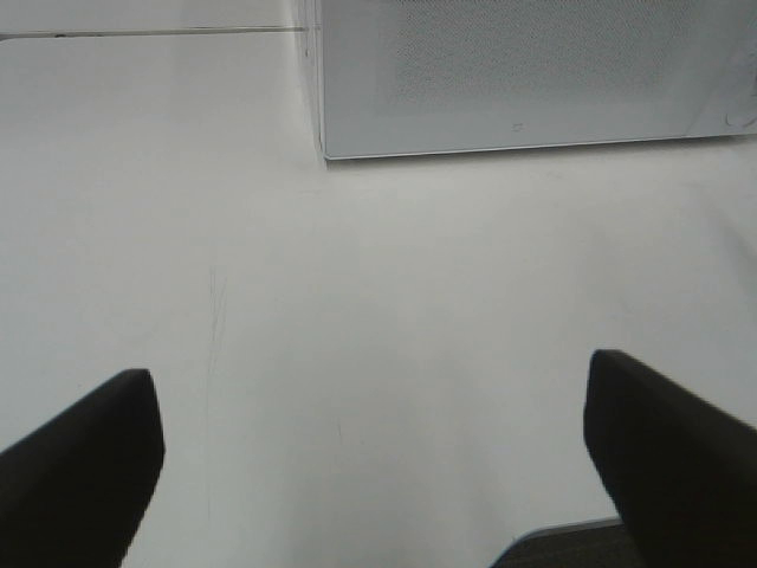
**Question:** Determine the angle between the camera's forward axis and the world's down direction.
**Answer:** approximately 37°

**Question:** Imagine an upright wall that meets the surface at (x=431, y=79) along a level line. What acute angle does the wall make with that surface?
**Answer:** approximately 1°

